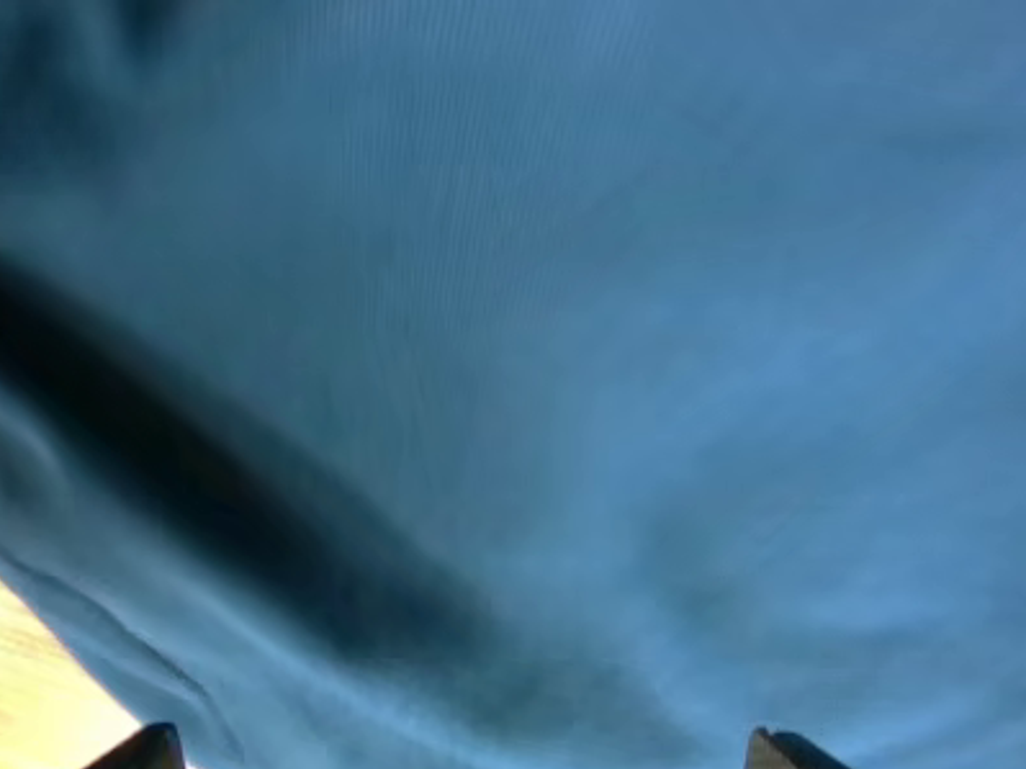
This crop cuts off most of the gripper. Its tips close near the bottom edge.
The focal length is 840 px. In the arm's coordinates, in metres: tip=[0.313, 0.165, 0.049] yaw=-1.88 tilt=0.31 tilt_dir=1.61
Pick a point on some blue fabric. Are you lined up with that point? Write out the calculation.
Blue fabric: pixel (556, 387)
Going straight down, the gripper lands at: (587, 489)
Gap right in the picture ~ -0.007 m
Gap up in the picture ~ 0.019 m
Picture right, in the arm's axes = (cos(yaw), sin(yaw)) = (cos(-1.88), sin(-1.88)) = (-0.304, -0.953)
Picture up, in the arm's axes = (-sin(yaw), cos(yaw)) = (0.953, -0.304)
Move = gap right * picture right + gap up * picture up = -0.007 * (-0.304, -0.953) + 0.019 * (0.953, -0.304) = (0.020, 0.001) m
Target = tip + move = (0.313, 0.165) + (0.020, 0.001) = (0.333, 0.166) m
Length of the move = sqrt(0.020**2 + 0.001**2) = 0.02002 m
Lined up (within 0.02 m)? 0.02002 >= 0.02, so no
